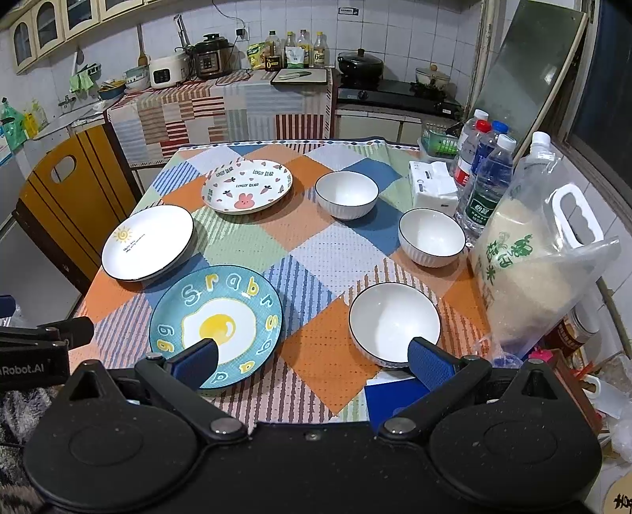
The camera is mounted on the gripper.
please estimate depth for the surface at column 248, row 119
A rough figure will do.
139 cm
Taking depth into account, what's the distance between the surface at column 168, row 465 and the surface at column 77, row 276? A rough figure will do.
80 cm
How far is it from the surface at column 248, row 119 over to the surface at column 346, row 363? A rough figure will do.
143 cm
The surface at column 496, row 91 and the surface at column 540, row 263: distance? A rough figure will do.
101 cm
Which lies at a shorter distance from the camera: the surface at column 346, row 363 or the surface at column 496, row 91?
the surface at column 346, row 363
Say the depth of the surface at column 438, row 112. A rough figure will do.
132 cm
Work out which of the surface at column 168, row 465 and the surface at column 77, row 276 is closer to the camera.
the surface at column 168, row 465
